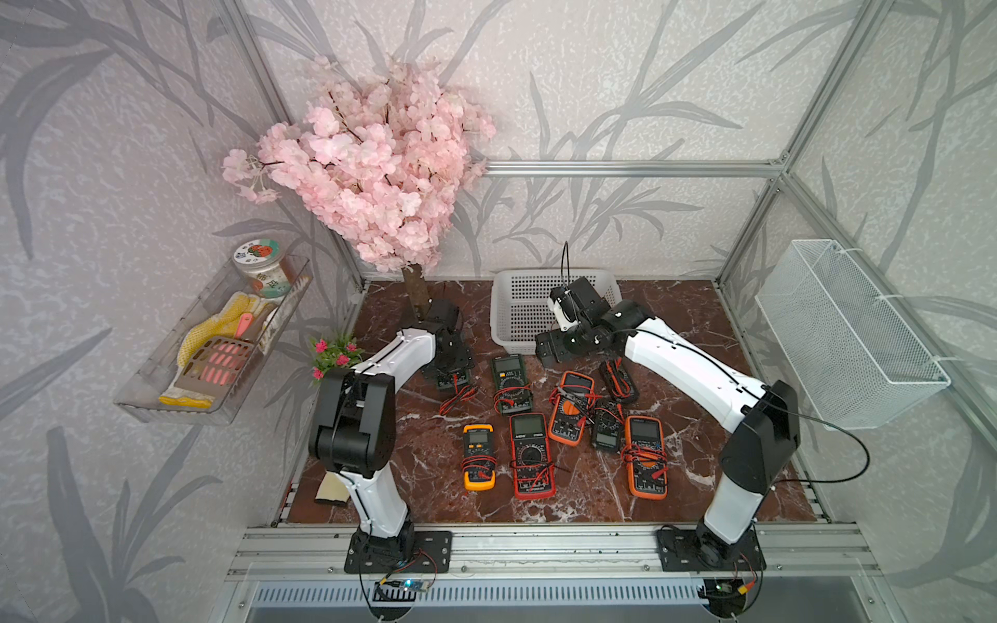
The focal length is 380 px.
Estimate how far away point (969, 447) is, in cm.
58.9
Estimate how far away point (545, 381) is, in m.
1.00
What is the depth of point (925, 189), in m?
0.65
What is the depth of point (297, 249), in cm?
96.1
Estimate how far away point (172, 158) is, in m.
0.62
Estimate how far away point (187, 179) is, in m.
0.65
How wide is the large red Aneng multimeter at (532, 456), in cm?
8.5
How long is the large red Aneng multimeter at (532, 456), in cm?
18.8
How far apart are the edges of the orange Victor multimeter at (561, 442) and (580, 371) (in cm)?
17.8
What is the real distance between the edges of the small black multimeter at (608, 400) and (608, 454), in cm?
12.0
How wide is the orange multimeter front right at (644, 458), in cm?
9.8
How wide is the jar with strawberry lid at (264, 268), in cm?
7.5
